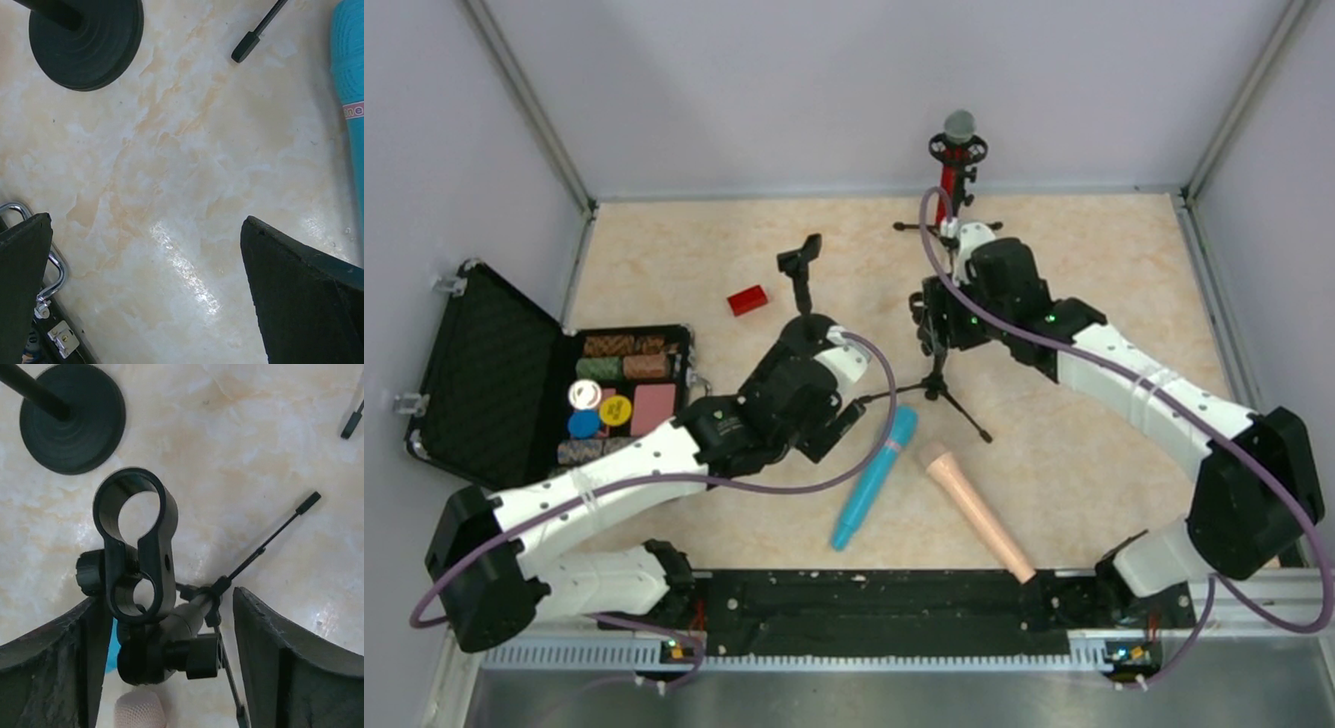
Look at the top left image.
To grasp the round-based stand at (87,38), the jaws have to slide left.
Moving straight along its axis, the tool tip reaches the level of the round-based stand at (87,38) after 187mm.
